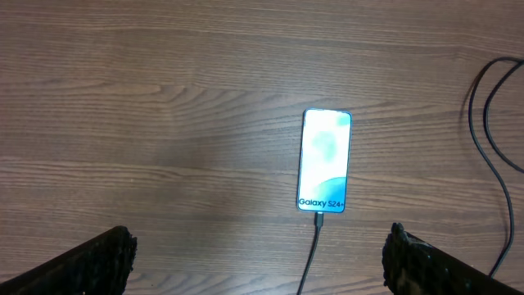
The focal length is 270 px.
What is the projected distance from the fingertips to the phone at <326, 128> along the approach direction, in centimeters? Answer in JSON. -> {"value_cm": 31.4}
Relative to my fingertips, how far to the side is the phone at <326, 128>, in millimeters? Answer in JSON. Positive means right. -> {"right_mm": 98}
